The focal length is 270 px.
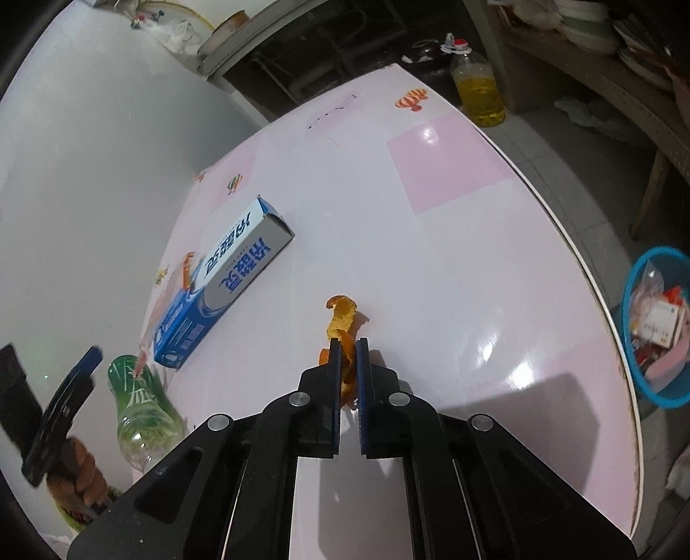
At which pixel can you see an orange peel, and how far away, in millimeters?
(341, 319), 138 millimeters

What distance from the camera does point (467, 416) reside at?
9.6 centimetres

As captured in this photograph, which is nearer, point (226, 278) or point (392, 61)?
point (226, 278)

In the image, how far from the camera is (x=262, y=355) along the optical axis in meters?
0.18

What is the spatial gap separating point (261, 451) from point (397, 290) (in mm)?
107

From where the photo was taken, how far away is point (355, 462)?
0.11 meters

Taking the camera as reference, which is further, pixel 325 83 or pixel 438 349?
pixel 325 83

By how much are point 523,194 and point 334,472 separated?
0.603 ft

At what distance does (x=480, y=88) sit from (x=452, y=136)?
83.0 cm

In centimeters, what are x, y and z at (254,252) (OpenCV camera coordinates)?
(-8.0, -2.5, 20.4)

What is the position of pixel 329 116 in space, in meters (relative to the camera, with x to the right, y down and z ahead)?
(-0.032, -0.223, 0.305)

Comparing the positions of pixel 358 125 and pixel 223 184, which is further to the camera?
pixel 223 184

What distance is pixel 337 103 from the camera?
1.049ft

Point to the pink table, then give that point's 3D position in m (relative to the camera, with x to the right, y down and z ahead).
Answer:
(453, 241), at (0.055, -0.023, 0.136)

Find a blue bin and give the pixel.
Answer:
[660, 328]

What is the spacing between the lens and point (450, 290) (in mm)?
126

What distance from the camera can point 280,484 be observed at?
0.04m

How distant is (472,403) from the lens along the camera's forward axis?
9.7cm

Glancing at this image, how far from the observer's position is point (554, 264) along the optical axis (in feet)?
0.33

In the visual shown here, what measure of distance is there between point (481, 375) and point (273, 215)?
0.588 ft
